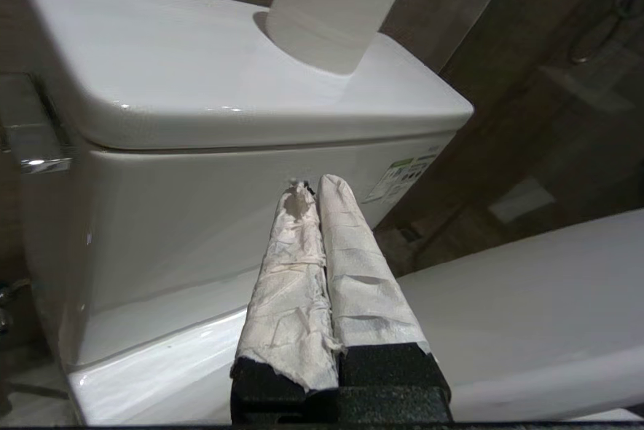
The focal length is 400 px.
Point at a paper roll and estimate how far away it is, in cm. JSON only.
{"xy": [324, 19], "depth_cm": 30.6}
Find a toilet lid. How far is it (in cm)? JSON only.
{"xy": [168, 74], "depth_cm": 23.1}
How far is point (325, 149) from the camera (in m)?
0.323
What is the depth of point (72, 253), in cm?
27.5
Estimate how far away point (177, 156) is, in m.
0.234
